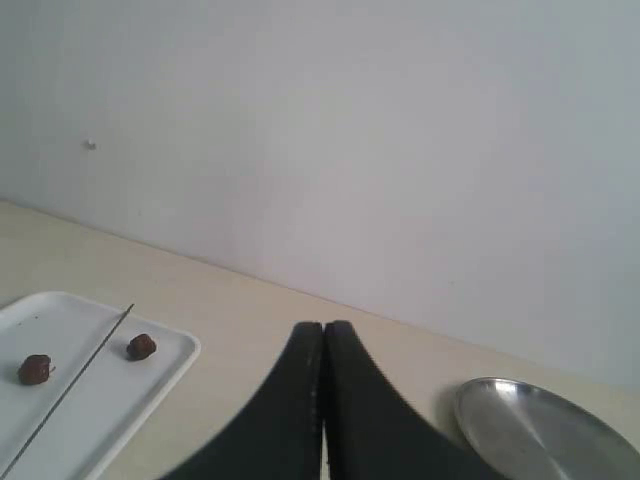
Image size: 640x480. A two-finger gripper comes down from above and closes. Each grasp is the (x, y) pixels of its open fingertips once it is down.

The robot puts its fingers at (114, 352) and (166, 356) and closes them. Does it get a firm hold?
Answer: Yes

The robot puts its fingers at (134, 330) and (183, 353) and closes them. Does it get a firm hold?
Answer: No

